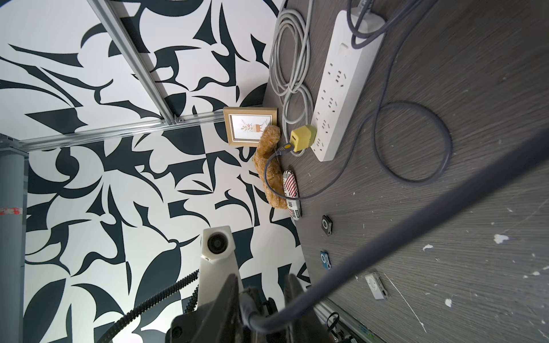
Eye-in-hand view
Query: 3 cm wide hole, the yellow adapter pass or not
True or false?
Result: false
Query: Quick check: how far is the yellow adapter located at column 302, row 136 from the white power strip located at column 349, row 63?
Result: 14.1 cm
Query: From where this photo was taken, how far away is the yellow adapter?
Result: 37.7 cm
